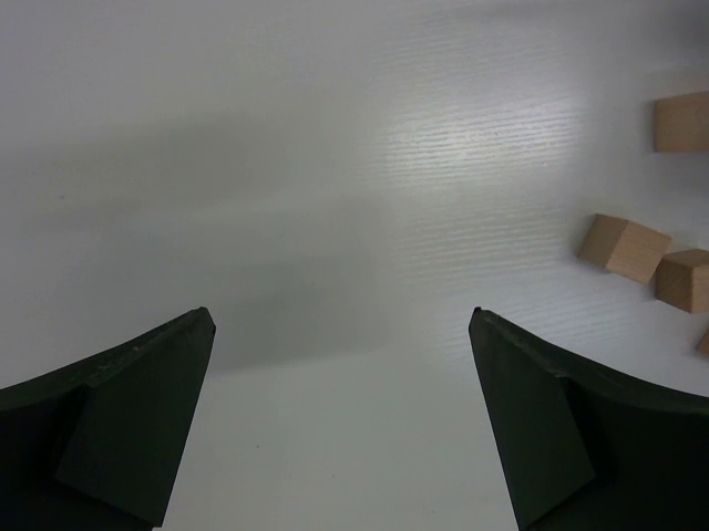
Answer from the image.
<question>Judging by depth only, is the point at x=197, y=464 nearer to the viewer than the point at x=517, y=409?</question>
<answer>No</answer>
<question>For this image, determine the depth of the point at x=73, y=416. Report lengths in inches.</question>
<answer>3.1</answer>
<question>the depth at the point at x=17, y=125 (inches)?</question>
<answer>9.1</answer>
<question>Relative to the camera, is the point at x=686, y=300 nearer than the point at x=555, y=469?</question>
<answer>No</answer>
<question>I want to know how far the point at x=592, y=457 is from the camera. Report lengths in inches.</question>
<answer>2.9</answer>
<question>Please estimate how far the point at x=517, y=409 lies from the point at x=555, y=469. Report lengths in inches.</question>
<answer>0.8</answer>
